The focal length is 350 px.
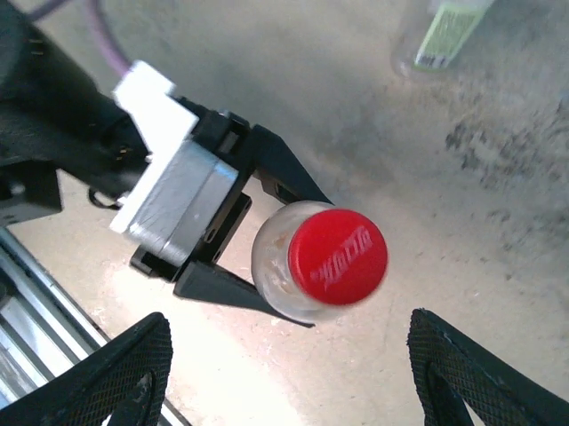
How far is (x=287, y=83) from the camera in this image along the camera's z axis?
379mm

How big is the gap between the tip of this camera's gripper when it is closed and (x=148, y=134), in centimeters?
9.0

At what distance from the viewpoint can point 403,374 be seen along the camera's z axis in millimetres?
325

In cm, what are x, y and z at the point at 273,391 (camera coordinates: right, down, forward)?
(-1.1, 17.4, 33.2)

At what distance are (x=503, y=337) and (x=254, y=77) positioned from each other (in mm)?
362

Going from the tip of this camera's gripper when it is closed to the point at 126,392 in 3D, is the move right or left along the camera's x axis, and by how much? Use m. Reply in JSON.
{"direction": "left", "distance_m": 0.035}

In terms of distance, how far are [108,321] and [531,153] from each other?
46.3 centimetres

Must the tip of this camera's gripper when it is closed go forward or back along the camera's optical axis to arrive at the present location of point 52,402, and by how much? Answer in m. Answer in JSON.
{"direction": "back", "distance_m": 0.041}

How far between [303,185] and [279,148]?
0.083 feet

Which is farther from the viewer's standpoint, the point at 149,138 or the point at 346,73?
the point at 346,73

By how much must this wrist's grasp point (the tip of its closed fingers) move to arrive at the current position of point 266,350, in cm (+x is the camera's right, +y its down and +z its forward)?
(-1.9, 10.3, 24.3)

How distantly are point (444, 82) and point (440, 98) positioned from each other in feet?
0.065

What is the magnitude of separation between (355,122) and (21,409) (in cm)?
35.6

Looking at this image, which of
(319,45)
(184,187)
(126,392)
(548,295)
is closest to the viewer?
(126,392)

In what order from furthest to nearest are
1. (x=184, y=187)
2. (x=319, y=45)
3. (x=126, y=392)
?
(x=319, y=45) > (x=184, y=187) > (x=126, y=392)

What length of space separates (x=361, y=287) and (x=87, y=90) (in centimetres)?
16.5

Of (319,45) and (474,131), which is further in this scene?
(319,45)

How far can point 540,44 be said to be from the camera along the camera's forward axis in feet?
1.189

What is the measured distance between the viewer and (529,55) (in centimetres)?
36.2

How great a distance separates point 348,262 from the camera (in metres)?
0.102

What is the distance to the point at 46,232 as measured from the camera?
1.231 feet

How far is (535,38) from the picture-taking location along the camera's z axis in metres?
0.364

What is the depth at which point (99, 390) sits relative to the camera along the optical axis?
62 millimetres

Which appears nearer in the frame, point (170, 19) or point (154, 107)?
point (154, 107)

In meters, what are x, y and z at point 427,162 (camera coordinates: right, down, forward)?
(0.145, -0.049, 0.354)

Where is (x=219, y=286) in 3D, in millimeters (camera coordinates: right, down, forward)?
(-35, 40, 185)

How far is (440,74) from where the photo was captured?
366 millimetres
